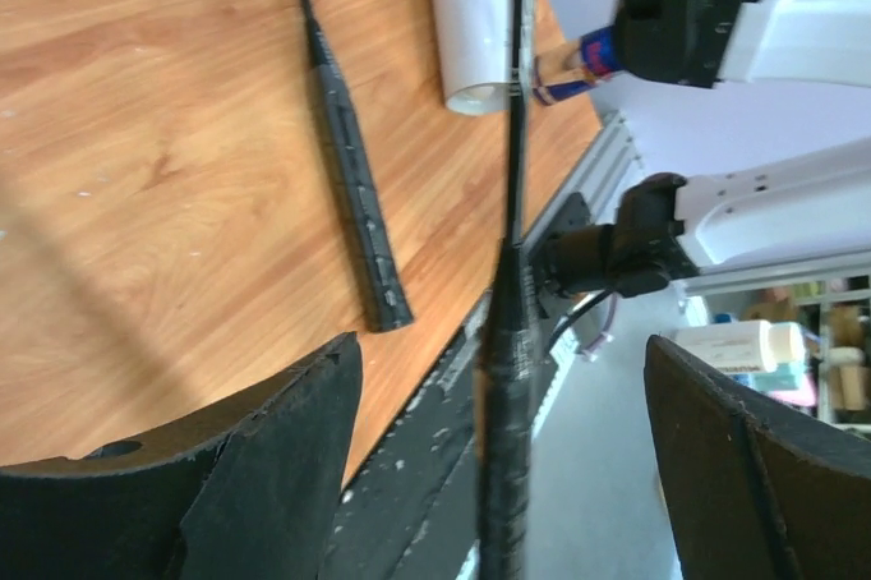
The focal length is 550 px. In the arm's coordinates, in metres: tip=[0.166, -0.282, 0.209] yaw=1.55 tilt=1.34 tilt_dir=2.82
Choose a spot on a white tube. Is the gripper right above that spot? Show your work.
White tube: at (473, 1)
Where the gripper would land: (182, 388)
Gap right in the image ≈ 0.141 m
Gap up in the image ≈ 0.310 m
Image right, in the arm's axes = (cos(yaw), sin(yaw)) = (cos(1.55), sin(1.55)) = (0.021, 1.000)
Image up, in the arm's axes = (-sin(yaw), cos(yaw)) = (-1.000, 0.021)
Move = gap right · image right + gap up · image up = 0.141 · (0.021, 1.000) + 0.310 · (-1.000, 0.021) = (-0.307, 0.148) m
New position = tip + move = (0.166, -0.282) + (-0.307, 0.148) = (-0.141, -0.134) m
Length of the move = √((-0.307)² + 0.148²) = 0.341 m
Lined up (within 0.02 m)? 0.341 ≥ 0.02, so no
